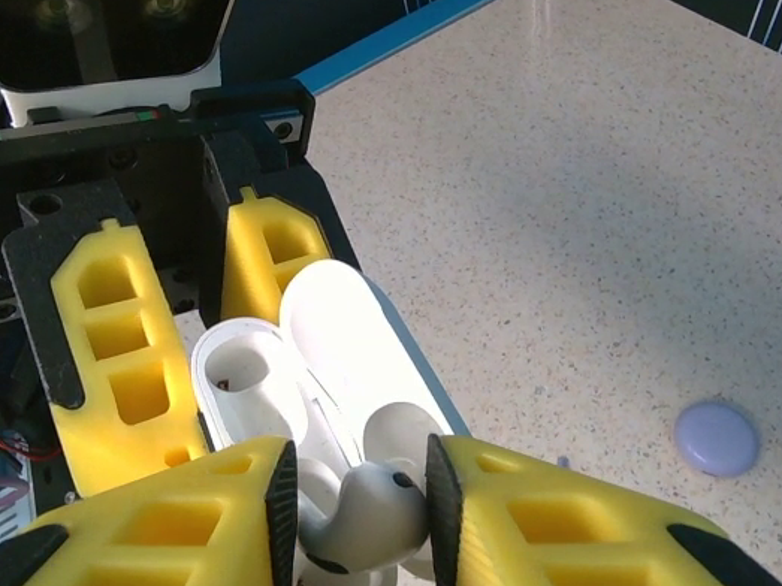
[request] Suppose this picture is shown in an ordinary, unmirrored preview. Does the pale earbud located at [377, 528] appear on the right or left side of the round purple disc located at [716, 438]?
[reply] left
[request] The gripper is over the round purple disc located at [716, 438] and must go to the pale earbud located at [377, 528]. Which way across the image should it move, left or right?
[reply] left
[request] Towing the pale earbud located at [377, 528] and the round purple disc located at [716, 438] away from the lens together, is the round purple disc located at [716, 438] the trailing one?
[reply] no
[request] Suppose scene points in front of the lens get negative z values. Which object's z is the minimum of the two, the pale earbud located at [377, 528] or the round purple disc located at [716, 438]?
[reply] the round purple disc
